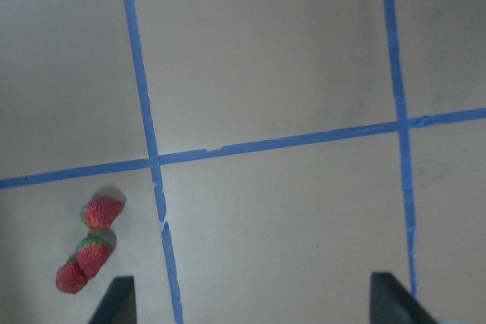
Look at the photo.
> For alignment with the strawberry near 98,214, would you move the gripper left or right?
Left.
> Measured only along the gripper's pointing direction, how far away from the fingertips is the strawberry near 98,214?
20.6 cm.
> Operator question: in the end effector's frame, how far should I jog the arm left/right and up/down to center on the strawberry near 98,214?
13.1 cm to the left, 3.1 cm down.
